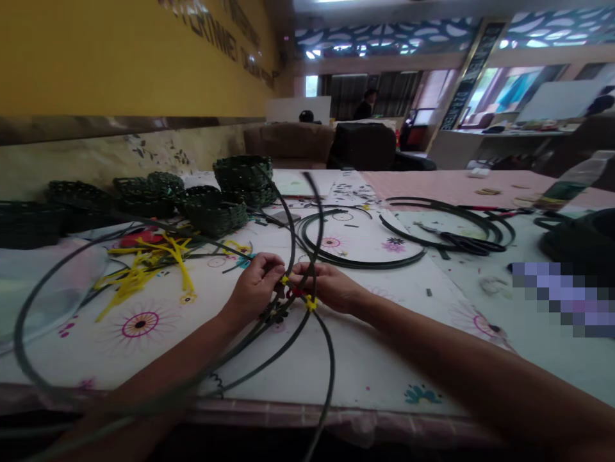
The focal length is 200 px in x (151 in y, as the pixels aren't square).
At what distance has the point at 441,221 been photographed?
65.4 centimetres

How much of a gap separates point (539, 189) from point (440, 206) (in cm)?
60.2

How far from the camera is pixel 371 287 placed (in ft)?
1.259

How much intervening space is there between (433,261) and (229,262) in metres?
0.453

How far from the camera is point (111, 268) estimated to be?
1.328ft

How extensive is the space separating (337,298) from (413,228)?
436 millimetres

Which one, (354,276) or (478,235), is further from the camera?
(478,235)

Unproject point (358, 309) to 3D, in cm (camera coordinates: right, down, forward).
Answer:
(6.8, 14.1, 27.4)

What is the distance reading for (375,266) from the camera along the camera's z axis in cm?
44.0

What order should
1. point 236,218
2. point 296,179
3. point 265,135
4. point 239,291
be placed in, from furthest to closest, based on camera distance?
1. point 265,135
2. point 296,179
3. point 236,218
4. point 239,291

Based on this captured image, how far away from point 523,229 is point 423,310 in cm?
51.8

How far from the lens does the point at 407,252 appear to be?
19.33 inches

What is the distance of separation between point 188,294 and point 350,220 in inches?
19.52

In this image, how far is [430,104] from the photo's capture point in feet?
16.232

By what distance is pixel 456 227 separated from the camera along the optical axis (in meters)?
0.619

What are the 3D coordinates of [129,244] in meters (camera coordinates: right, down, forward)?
(-0.472, 0.047, 0.482)

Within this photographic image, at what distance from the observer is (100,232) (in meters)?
0.519

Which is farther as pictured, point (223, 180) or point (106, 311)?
point (223, 180)

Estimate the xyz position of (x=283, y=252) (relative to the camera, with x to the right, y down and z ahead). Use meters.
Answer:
(-0.061, 0.070, 0.486)

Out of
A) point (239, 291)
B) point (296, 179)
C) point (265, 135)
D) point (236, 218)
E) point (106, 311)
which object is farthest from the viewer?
point (265, 135)

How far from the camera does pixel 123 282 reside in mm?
366

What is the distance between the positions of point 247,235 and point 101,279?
335 mm
